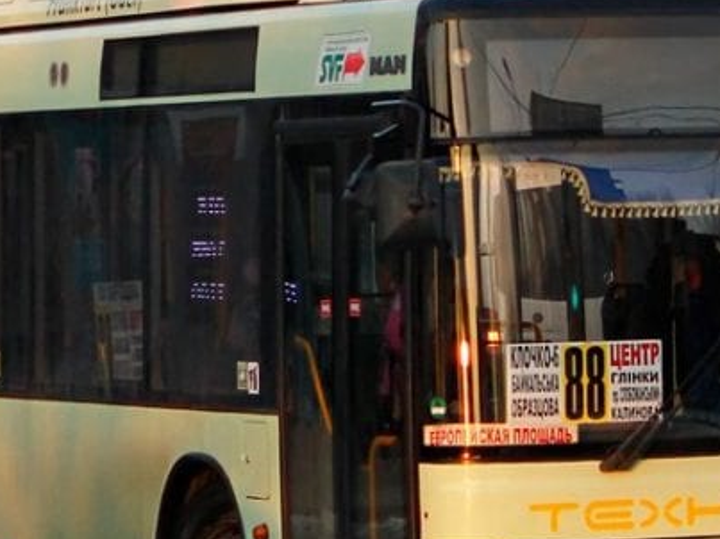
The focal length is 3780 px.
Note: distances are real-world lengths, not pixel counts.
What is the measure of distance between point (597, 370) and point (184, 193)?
215 centimetres

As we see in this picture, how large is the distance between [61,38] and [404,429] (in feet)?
10.1

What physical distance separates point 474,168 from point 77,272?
2722mm

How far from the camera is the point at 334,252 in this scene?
40.3ft

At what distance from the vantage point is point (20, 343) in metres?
14.5

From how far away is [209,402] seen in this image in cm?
1301

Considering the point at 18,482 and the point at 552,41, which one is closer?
the point at 552,41

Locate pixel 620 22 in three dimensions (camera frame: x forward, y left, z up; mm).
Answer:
(11885, -820, 778)

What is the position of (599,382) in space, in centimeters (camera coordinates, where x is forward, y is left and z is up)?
(1166, -74, -35)

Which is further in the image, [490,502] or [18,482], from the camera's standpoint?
[18,482]

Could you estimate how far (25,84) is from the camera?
14.4 m

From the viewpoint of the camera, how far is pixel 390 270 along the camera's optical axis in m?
12.0

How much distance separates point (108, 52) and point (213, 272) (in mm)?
1227

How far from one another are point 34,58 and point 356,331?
9.03 ft

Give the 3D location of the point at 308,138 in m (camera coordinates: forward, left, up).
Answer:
(12.46, 0.17, 0.43)

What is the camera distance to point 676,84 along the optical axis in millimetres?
11871

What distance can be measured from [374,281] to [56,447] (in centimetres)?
252

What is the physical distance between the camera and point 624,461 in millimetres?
11624

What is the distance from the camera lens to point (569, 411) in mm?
11631

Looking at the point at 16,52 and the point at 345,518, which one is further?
the point at 16,52

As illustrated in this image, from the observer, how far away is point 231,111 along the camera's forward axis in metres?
13.0
